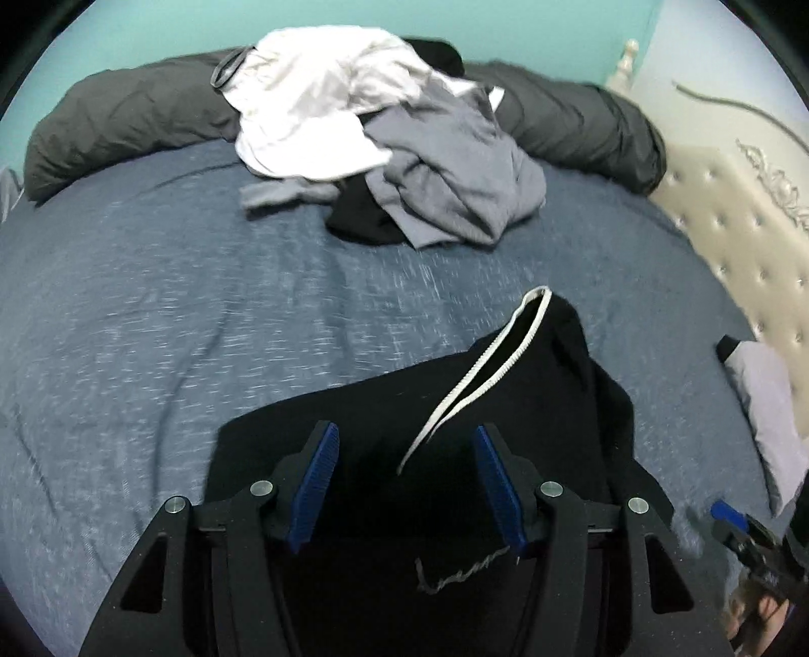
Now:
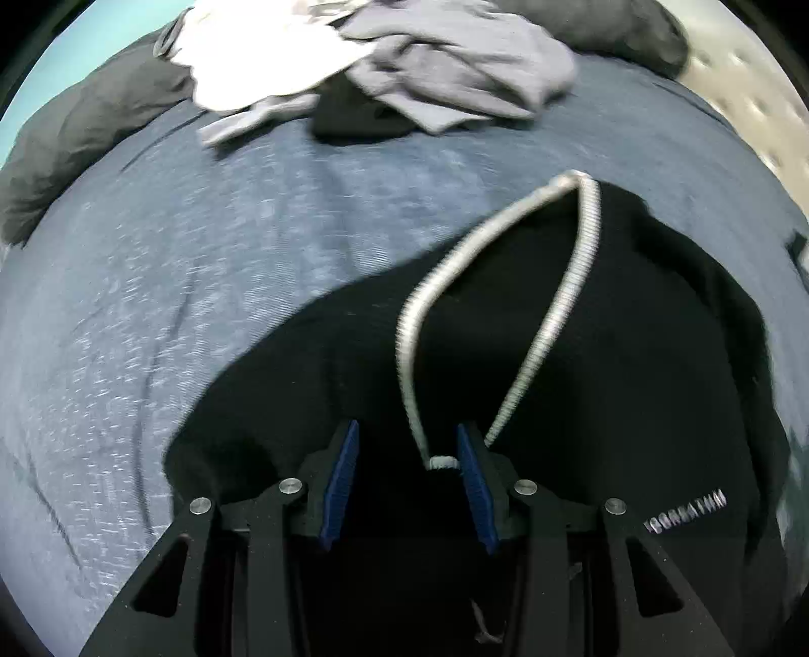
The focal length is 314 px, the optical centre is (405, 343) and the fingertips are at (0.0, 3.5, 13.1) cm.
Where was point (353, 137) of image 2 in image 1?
[358, 237]
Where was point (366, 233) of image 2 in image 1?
[356, 320]
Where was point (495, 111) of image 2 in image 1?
[466, 235]
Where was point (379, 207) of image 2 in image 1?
[367, 302]
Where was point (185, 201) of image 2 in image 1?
[220, 249]
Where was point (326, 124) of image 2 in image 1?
[341, 221]
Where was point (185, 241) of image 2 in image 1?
[220, 285]
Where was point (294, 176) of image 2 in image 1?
[310, 259]
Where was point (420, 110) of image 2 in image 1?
[411, 225]
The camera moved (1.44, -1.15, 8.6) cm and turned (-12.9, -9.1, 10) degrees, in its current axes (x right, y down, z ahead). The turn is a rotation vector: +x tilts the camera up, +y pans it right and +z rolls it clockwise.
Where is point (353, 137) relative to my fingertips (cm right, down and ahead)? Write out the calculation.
In image 1: (358, 237)
Lens distortion: too large to triangulate
Depth ≈ 21.2 cm
Right of the camera ≈ -4.2 cm
Down from the camera ≈ -16.8 cm
Offset = (right, down, depth) - fingertips = (-4.2, -16.8, 21.2) - (0.0, 3.5, 13.1) = (-4.2, -20.3, 8.1) cm
Would closing now pinch that exact spot? no
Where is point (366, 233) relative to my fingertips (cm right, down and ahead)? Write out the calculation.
In image 1: (356, 320)
Lens distortion: small
With the camera's turn undone = (356, 320) rotated by (12.9, 9.1, -10) degrees = (396, 252)
Shift in x = 396 - 366 = 30 px
Pixels from centre = 396 - 405 = -9 px
Depth = (focal length * move right - pixels from centre * move ahead) / shift = (314 * 1.44 - (-9) * 8.6) / 30 = (452.16 - (-77.4)) / 30 = 529.56 / 30 = 17.7 cm
Right of the camera ≈ -2.3 cm
Down from the camera ≈ -6.5 cm
Offset = (right, down, depth) - fingertips = (-2.3, -6.5, 17.7) - (0.0, 3.5, 13.1) = (-2.3, -10.0, 4.6) cm
Would closing now pinch that exact spot? no
